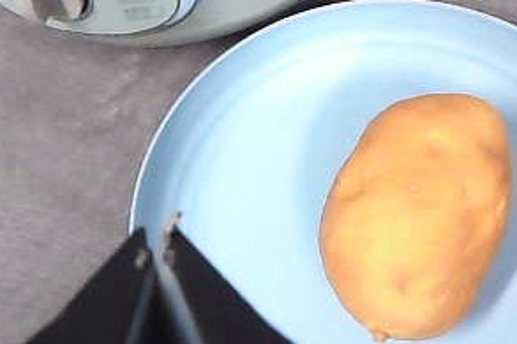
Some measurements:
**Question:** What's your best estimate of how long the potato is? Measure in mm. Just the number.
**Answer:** 91

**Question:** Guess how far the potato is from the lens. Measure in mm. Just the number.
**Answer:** 271

